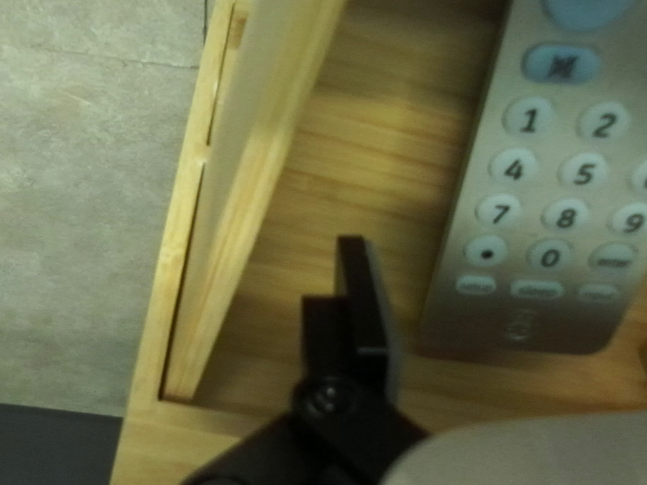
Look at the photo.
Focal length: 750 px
deeper of pixel (x=70, y=278) and the drawer at (x=285, y=128):
Pixel (x=70, y=278)
depth diff pixel (x=212, y=15) - pixel (x=144, y=418):
9 cm
nearer item, pixel (x=194, y=446) vs pixel (x=316, y=364):
Pixel (x=316, y=364)
the grey remote at (x=557, y=182) depth value:
16 cm
depth reading for pixel (x=430, y=79):
17 cm
camera-to-pixel (x=407, y=122) distance:
17 cm
